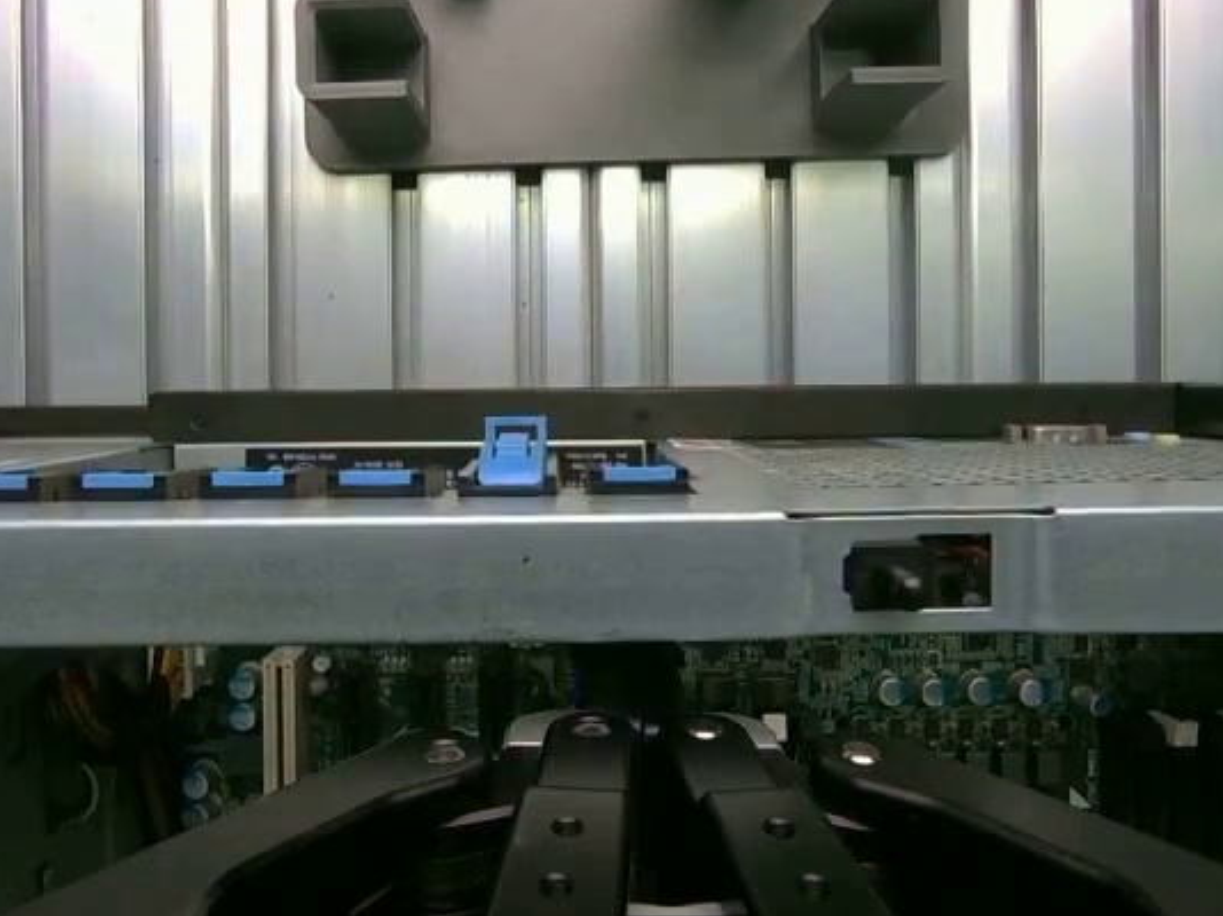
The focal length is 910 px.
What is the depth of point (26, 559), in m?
0.12
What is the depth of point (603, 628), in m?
0.12
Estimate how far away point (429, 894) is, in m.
0.10
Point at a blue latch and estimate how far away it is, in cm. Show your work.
Position in the image: (516, 443)
Endpoints: (482, 452), (546, 452)
Size in the image = 546 - 482 = 64 px
Physical size ≈ 1.1 cm
Depth = focal length · physical size / size in the image = 910 · 1.1 / 64 = 15.6 cm
